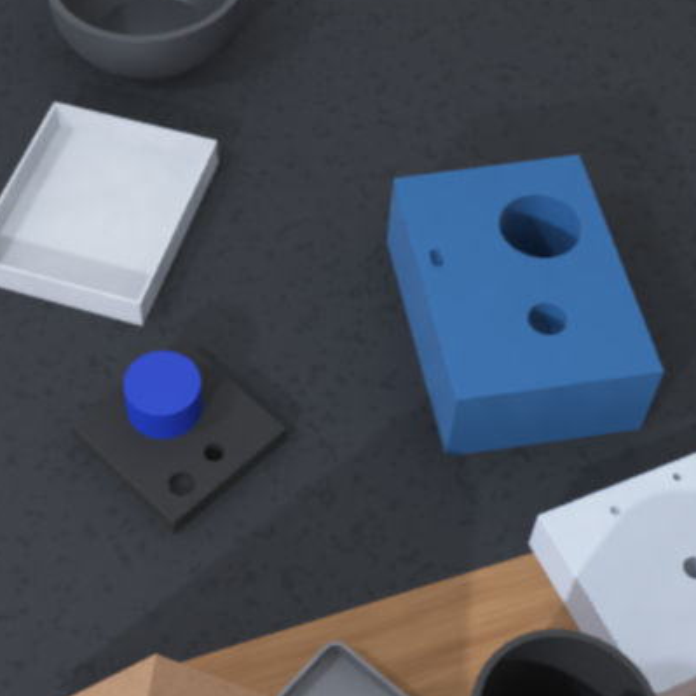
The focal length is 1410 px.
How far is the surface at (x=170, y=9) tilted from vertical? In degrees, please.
90
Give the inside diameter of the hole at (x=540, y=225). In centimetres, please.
4.0
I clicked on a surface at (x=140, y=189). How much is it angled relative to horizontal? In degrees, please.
0
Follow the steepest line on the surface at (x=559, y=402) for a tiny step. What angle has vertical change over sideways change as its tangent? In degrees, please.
90
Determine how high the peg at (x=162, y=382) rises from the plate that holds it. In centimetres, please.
2.1
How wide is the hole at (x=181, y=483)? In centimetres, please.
1.3
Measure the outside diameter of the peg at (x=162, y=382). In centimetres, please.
3.7
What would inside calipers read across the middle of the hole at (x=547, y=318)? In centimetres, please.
1.9
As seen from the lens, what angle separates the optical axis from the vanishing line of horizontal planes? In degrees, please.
55
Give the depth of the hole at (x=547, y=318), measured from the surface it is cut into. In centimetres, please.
1.6
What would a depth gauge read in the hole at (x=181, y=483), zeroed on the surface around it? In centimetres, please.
0.5
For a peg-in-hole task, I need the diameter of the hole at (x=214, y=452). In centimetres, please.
1.0
